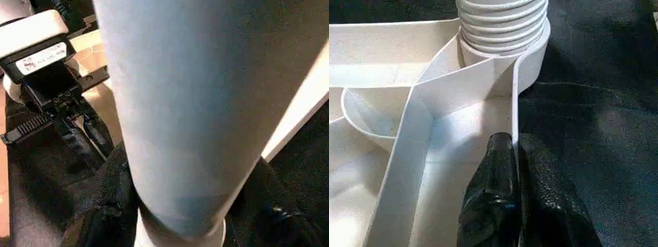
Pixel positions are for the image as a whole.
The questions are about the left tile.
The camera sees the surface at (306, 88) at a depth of 28.4 centimetres.
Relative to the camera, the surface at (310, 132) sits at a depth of 26.5 centimetres.
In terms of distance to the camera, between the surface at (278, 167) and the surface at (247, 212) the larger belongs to the surface at (278, 167).
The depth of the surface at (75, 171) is 25.2 centimetres.
